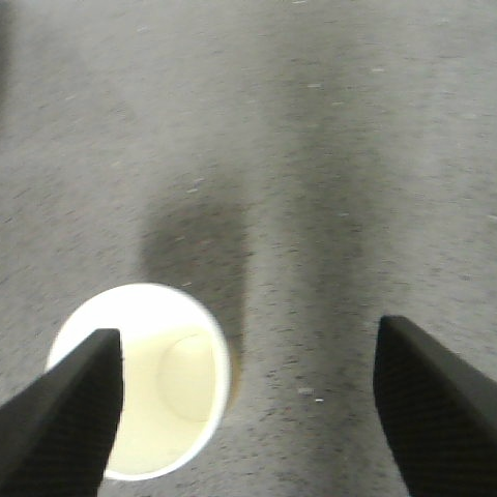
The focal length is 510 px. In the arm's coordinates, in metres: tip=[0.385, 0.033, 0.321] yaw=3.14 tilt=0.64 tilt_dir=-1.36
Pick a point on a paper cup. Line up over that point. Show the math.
Paper cup: at (176, 367)
Going straight down, the gripper lands at: (292, 356)
Offset right in the image ≈ -0.083 m
Offset up in the image ≈ -0.008 m
Image right, in the arm's axes = (cos(yaw), sin(yaw)) = (cos(3.14), sin(3.14)) = (-1.000, 0.002)
Image up, in the arm's axes = (-sin(yaw), cos(yaw)) = (-0.002, -1.000)
Move = offset right × image right + offset up × image up = -0.083 × (-1.000, 0.002) + (-0.008) × (-0.002, -1.000) = (0.083, 0.008) m
Goal = tip + move = (0.385, 0.033) + (0.083, 0.008) = (0.468, 0.041) m
Distance to move = √(0.083² + 0.008²) = 0.083 m
Lined up to begin with (within 0.02 m)? 0.083 ≥ 0.02, so no
